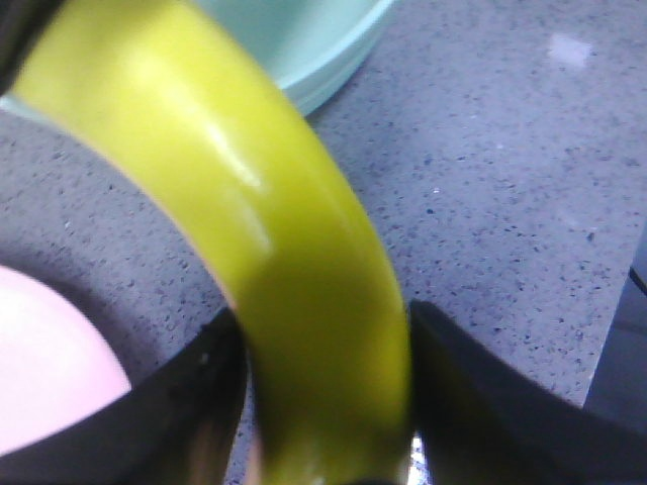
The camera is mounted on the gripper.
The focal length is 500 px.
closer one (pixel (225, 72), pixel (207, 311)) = Pixel (225, 72).
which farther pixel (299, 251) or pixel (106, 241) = Pixel (106, 241).
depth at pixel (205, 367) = 0.08 metres.
